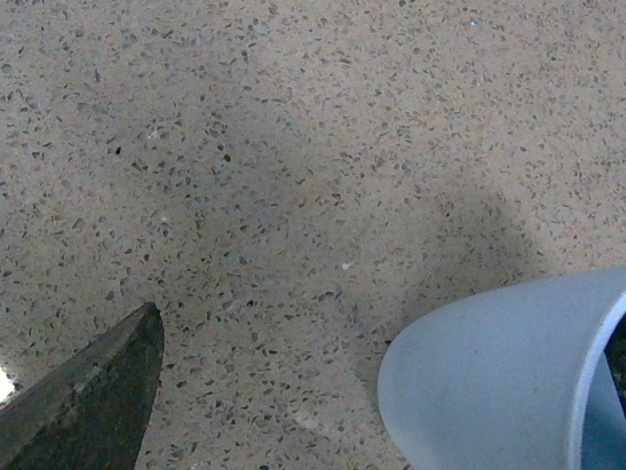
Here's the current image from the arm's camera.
which of the spot at pixel (319,402) and the spot at pixel (503,469) does the camera see from farther away
=> spot at pixel (319,402)
Find the depth of the spot at pixel (374,226). Use mm. Number only.
=> 195
What's the camera's distance to the spot at pixel (311,36) (mm)? Number only.
=> 198
Depth to the spot at pixel (369,184), please. Use mm. Number only.
=> 197
If you measured straight from the spot at pixel (374,226) to the spot at pixel (369,184) with a ruler, what would you get (mm)? Number only.
=> 16
